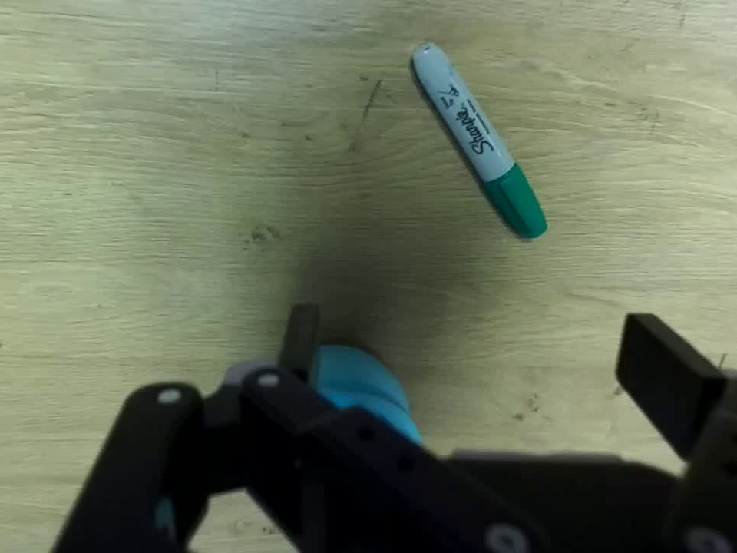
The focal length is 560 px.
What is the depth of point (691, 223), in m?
0.367
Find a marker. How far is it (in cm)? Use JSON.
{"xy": [507, 189], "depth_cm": 32.5}
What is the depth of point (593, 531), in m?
0.081
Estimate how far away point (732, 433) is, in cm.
9.3
